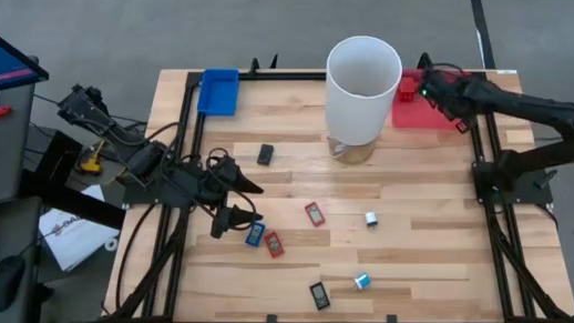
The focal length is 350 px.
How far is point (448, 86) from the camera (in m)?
0.827
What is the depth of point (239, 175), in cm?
76.1
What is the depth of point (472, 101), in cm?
75.9
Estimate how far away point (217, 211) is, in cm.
66.3
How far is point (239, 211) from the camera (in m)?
0.696
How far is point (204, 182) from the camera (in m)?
0.695
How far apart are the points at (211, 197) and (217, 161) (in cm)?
7.1
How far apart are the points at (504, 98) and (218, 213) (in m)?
0.618
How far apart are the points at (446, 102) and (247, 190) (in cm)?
49.1
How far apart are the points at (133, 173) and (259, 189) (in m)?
0.252
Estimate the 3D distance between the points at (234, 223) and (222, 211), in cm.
5.8
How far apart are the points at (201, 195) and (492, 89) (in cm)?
64.0
